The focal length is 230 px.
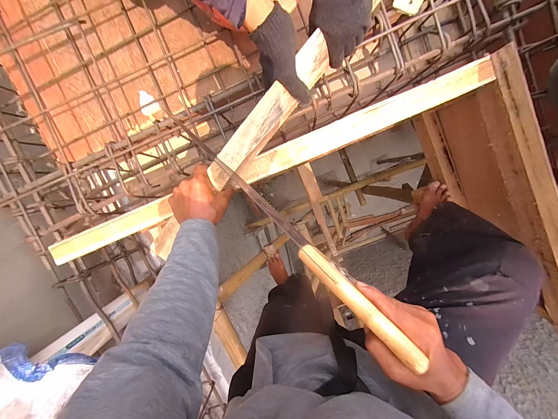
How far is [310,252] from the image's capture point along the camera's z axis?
28.4 centimetres

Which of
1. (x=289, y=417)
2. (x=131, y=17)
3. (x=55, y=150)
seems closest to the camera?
(x=289, y=417)

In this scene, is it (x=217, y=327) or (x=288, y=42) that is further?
(x=217, y=327)

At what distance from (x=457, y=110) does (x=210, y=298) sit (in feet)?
2.467

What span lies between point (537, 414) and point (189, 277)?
1.980m

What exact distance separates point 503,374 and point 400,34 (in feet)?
6.508

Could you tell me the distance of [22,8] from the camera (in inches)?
23.34

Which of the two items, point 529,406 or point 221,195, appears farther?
point 529,406

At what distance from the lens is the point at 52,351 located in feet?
1.567

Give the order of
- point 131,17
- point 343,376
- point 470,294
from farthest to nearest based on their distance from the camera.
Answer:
point 131,17 > point 470,294 > point 343,376

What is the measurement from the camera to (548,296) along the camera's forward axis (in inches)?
21.05

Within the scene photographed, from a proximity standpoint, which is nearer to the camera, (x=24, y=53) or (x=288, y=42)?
(x=288, y=42)

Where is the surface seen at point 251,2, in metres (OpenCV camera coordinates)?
(-0.039, -0.293, 0.332)

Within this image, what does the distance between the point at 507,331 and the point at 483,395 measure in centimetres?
14.0

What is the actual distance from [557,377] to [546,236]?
5.388ft

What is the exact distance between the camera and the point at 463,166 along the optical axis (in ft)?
2.218

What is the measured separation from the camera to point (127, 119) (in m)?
0.610

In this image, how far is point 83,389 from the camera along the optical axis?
0.204 m

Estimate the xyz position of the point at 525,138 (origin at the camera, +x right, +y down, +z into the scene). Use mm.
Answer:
(474, -136, 452)

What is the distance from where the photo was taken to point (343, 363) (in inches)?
13.58

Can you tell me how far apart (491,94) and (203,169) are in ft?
1.893

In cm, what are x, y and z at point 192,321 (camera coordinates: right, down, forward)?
(-10.6, 13.7, 28.8)

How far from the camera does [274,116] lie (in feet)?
1.373
